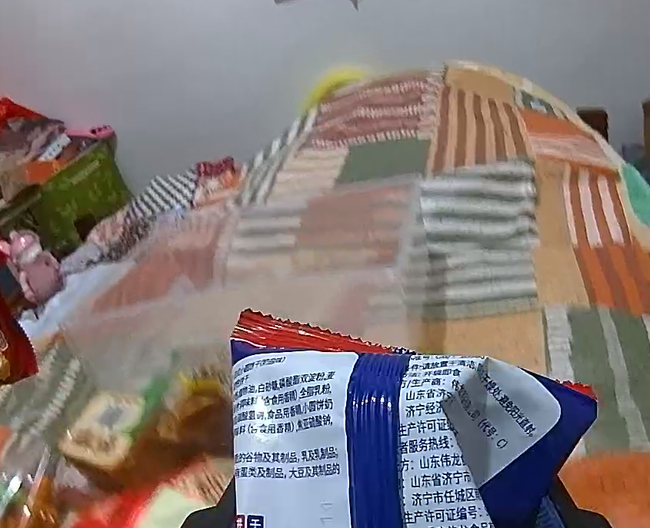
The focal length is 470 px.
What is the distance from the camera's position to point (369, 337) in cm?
26.1

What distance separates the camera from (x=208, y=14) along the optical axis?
1.54m

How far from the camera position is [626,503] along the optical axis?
0.15 metres

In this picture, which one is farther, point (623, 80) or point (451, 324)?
point (623, 80)

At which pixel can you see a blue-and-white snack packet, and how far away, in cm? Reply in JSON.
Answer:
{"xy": [376, 519], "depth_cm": 7.4}

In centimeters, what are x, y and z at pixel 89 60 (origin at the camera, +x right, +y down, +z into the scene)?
(-99.3, -88.4, 168.8)

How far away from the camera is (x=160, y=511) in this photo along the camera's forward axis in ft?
0.54

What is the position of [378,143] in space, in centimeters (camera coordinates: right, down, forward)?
(6.7, -16.0, 61.2)

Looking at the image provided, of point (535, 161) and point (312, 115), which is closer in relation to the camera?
point (535, 161)

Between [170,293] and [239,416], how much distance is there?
36.9cm

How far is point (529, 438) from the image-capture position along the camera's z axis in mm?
85

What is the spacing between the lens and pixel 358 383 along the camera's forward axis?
0.299 ft

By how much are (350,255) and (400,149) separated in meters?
0.21

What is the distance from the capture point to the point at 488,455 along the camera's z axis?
84mm

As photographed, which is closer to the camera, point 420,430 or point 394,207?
point 420,430

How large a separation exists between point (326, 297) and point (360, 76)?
1.50 meters

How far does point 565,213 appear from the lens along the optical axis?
43.2 centimetres

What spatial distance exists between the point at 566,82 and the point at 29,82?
7.209 feet
